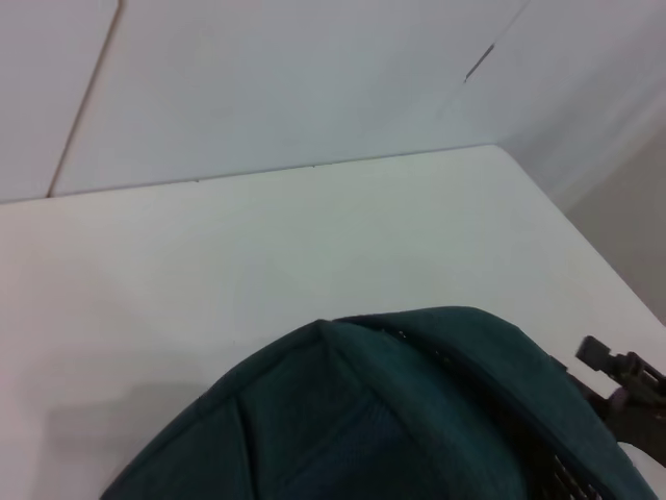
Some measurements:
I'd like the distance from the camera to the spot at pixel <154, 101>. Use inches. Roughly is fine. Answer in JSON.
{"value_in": 15}
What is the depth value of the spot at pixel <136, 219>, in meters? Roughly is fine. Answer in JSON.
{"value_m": 0.43}
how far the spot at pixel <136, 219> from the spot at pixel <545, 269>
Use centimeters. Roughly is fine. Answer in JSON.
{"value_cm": 46}
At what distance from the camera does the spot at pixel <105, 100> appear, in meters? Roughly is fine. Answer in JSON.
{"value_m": 0.36}
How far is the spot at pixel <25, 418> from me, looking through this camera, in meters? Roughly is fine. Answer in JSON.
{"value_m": 0.31}
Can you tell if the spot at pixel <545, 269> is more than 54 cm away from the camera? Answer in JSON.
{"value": true}
